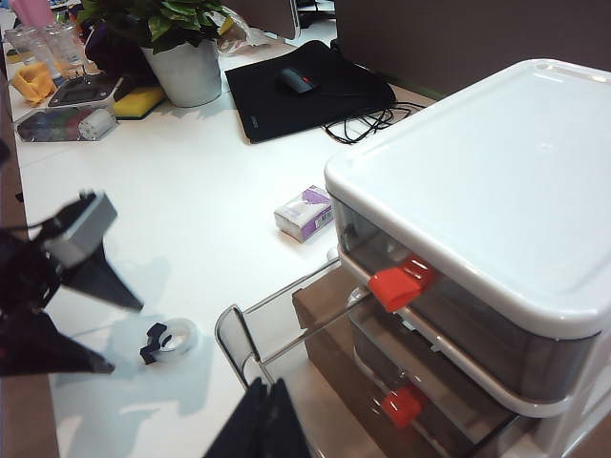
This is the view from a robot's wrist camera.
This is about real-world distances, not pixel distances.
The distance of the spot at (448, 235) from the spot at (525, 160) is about 61mm.
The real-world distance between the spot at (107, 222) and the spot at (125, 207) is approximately 363mm.
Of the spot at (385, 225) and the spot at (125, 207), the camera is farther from the spot at (125, 207).
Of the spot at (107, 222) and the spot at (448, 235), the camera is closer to the spot at (448, 235).
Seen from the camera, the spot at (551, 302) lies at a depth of 132mm.
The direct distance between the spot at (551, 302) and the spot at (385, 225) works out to 69mm.
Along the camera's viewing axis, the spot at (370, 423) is 333mm out.
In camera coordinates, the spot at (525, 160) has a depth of 191mm.
